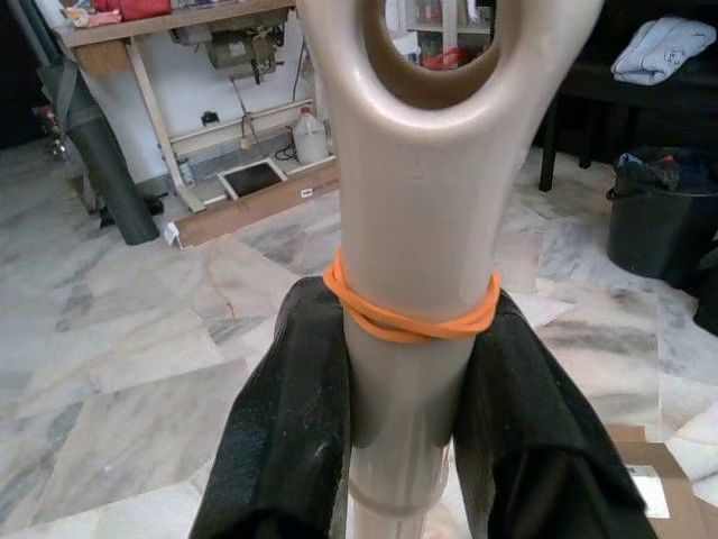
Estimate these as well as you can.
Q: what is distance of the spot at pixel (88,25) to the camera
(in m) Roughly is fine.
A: 1.38 m
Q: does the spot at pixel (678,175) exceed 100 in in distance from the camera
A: No
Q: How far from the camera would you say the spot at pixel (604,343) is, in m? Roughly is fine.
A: 1.05 m
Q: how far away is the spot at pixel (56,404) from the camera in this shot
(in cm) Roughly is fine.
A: 109 cm
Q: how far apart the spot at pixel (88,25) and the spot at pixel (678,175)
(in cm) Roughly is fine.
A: 169 cm
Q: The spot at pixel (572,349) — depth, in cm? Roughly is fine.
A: 104 cm
